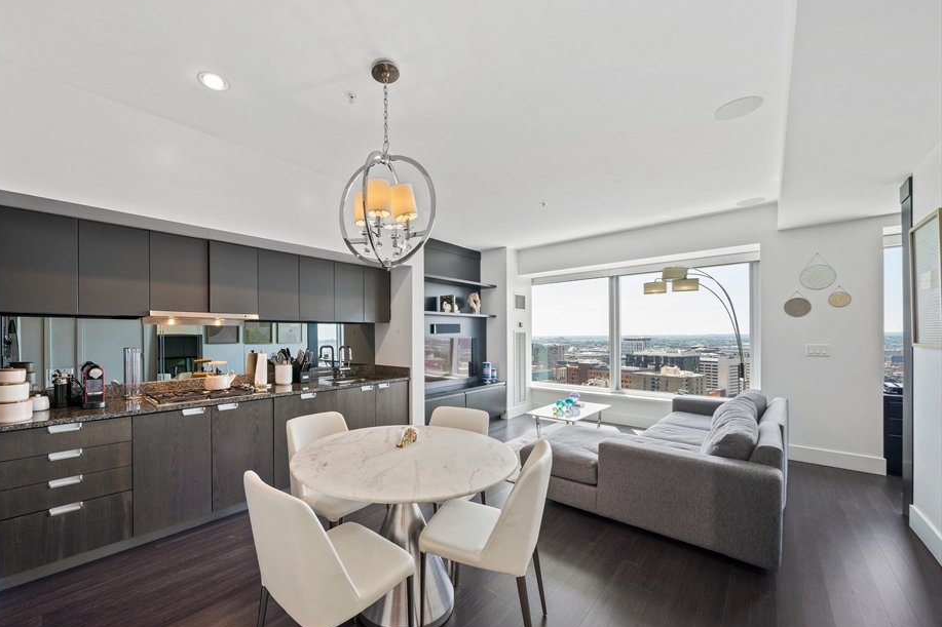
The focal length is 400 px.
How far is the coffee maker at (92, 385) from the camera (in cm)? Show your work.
Endpoints: (92, 362), (93, 409)
Actual span ≈ 28.7 cm
Span in pixels = √((93 - 92)² + (409 - 362)²) = 47 px
Distance from the camera = focal length × actual span / span in pixels = 400 × 28.7 / 47 = 244.3 cm
